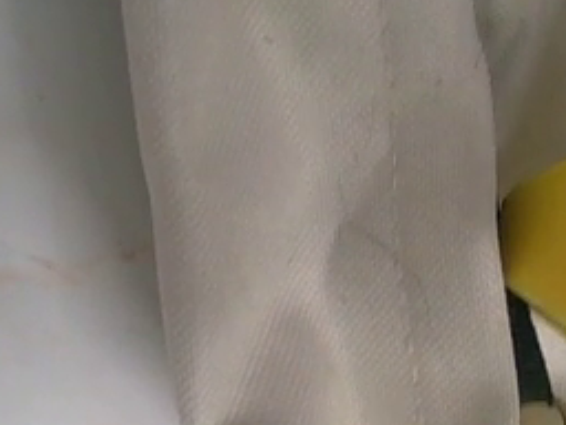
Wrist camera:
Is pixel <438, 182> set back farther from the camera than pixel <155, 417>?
no
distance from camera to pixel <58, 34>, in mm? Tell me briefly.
Maybe 134 millimeters.
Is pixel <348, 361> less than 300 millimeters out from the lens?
yes
